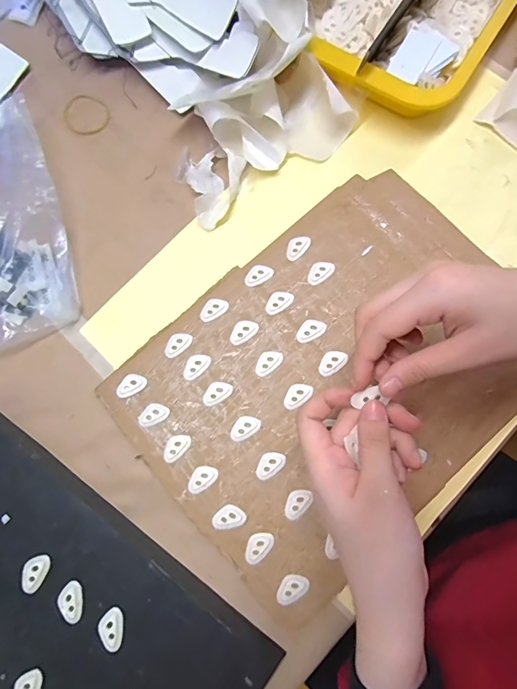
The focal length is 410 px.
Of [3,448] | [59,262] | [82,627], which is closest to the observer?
[82,627]

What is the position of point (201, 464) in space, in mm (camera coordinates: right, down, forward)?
(-46, 95, 326)

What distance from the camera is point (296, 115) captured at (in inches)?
15.17

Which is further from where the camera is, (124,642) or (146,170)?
(146,170)

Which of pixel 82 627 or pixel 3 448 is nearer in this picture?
pixel 82 627

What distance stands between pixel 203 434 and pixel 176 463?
31 mm

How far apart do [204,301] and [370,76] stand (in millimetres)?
238

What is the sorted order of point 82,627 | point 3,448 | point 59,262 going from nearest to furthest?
point 82,627, point 3,448, point 59,262

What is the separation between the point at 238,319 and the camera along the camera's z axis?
1.140ft

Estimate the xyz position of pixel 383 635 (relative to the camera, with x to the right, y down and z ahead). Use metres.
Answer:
(0.067, 0.157, 0.221)

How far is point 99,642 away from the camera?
0.28m

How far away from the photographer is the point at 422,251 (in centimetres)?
35.3

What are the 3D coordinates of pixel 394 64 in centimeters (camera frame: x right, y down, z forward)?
(11.8, -24.3, 35.6)

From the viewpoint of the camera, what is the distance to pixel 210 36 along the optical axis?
36.3 cm

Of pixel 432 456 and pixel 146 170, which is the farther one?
pixel 146 170

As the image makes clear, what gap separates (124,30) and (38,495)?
40.6 cm

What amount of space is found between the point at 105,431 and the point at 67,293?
0.12m

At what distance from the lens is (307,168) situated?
0.38 meters

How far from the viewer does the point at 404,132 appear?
1.260 ft

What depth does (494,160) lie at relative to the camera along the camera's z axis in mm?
370

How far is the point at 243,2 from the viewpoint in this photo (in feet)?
1.10

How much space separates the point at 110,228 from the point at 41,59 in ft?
0.66

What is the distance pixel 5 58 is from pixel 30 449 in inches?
14.97
